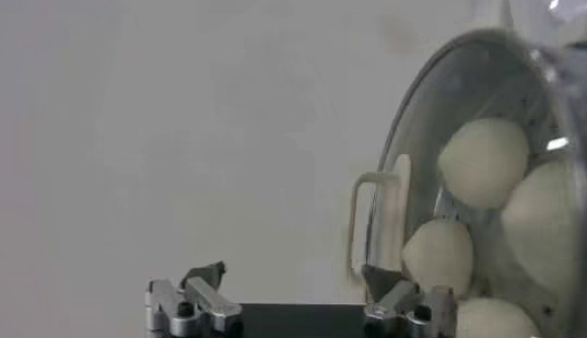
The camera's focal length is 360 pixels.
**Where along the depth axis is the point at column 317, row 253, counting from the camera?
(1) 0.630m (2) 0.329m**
1

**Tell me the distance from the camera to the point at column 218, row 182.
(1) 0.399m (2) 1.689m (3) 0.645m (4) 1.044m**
3

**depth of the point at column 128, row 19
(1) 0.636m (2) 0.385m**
1

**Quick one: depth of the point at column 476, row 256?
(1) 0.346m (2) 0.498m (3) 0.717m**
1

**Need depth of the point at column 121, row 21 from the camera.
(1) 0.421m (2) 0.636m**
2

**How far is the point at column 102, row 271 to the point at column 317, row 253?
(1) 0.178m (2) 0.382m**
2

